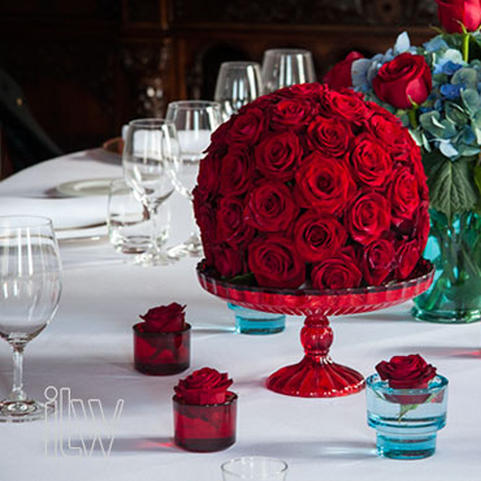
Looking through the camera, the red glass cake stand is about 1.9 m away.
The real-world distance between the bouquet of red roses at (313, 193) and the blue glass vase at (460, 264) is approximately 0.4 m.
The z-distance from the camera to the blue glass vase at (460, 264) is 2.2 m.
